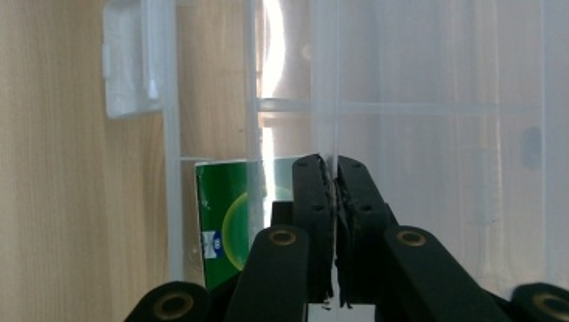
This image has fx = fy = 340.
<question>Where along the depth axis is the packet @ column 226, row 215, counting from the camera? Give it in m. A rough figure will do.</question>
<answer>approx. 0.19 meters</answer>
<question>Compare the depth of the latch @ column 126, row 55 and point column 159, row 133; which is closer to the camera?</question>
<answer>the latch @ column 126, row 55</answer>
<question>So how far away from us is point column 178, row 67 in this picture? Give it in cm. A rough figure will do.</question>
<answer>approx. 26 centimeters</answer>
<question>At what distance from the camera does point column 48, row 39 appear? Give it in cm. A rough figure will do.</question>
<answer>approx. 24 centimeters</answer>
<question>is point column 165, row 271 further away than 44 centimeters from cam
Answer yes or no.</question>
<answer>no</answer>
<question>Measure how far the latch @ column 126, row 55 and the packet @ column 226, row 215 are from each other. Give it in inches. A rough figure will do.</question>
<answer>approx. 4 inches</answer>
